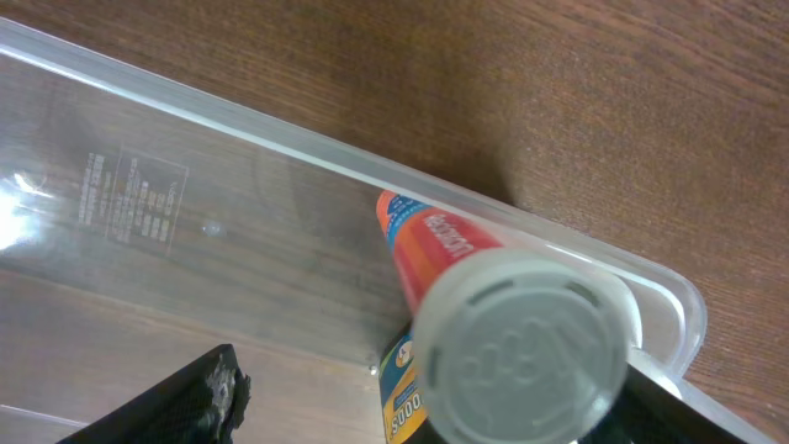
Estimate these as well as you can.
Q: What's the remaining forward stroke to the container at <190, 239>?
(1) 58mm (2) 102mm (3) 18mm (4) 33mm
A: (2)
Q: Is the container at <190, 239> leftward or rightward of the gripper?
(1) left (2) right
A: (1)
